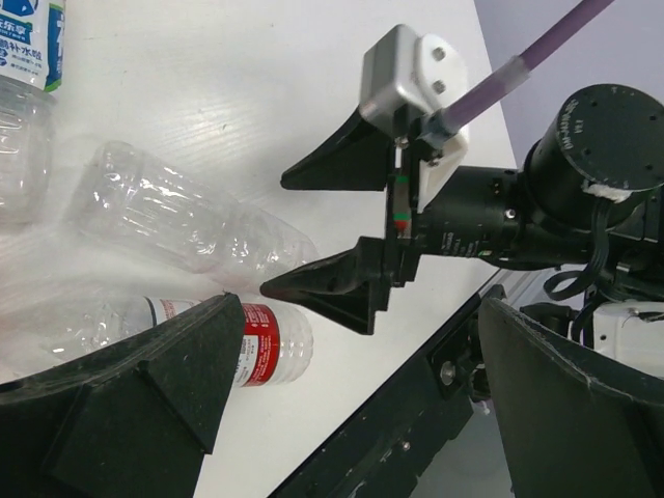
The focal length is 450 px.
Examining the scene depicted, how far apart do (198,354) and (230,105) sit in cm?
32.0

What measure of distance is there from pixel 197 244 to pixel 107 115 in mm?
110

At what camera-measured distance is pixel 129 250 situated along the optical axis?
1.102 ft

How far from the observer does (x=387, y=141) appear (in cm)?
28.9

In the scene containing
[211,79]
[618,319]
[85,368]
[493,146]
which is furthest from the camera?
[493,146]

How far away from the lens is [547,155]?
198 mm

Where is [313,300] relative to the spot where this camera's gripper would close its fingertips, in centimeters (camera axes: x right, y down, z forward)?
(-2.0, 1.5, 14.6)

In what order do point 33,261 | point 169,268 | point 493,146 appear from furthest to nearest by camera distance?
1. point 493,146
2. point 169,268
3. point 33,261

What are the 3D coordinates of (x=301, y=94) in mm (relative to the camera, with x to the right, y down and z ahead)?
(-29, -150, 443)

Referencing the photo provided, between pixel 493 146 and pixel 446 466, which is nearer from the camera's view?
pixel 446 466

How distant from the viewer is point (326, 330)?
0.446m

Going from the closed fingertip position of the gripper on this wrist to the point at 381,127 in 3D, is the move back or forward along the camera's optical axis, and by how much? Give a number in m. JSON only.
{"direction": "forward", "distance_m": 0.045}

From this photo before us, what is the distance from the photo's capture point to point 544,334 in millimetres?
100

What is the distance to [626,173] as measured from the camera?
0.178 m

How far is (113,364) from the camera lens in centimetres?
9.0

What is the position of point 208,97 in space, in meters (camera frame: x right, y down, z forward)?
(-0.101, -0.125, 0.382)

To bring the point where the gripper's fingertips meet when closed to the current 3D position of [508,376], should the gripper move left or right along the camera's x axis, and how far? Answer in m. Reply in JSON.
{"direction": "right", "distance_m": 0.035}

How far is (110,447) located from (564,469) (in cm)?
8.0

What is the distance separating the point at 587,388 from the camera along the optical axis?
0.069 m

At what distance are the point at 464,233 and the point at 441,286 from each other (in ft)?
1.085

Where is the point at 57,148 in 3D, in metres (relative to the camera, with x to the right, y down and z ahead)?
(-0.179, -0.066, 0.312)

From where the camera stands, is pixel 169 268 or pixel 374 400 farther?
pixel 374 400

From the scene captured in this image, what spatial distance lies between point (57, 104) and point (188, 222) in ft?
0.373

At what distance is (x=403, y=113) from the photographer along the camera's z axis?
18.4 cm

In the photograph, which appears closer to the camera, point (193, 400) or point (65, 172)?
point (193, 400)

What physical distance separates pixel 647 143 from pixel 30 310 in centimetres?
35.4

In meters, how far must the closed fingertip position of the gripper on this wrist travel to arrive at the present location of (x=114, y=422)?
0.083
